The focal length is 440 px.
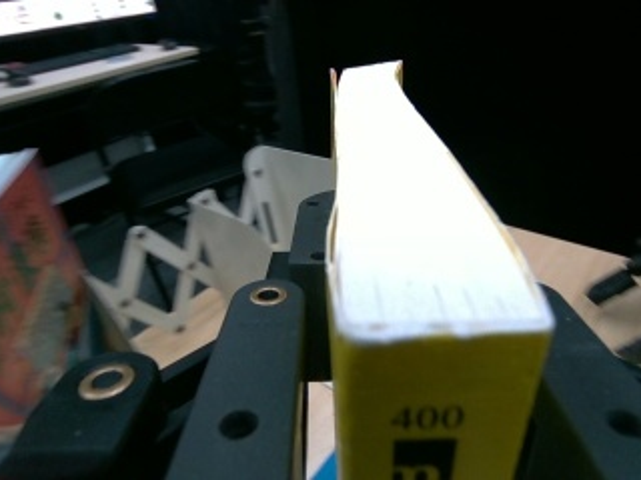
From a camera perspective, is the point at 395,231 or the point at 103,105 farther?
the point at 103,105

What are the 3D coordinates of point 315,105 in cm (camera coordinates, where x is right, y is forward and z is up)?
(-1.4, 141.9, 44.2)

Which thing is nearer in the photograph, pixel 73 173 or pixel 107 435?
pixel 107 435

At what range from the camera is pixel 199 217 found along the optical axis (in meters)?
0.370

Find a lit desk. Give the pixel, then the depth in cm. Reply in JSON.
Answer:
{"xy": [41, 81], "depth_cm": 132.7}

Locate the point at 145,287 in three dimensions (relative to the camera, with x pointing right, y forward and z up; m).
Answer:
(-0.621, 1.574, -0.167)

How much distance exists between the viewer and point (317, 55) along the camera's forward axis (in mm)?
1341

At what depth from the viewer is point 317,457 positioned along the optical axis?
324mm

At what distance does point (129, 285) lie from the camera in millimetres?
355

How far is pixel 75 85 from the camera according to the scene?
1.311 m

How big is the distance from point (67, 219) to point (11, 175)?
203.4 cm

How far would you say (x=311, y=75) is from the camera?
1.361 metres

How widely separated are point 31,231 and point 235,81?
1178 millimetres

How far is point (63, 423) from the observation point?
0.055 meters

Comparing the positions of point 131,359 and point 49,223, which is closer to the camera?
point 131,359

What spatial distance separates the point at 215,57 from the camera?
48.07 inches

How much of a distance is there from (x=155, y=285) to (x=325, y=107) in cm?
85.3

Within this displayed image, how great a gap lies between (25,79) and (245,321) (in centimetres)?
163.2
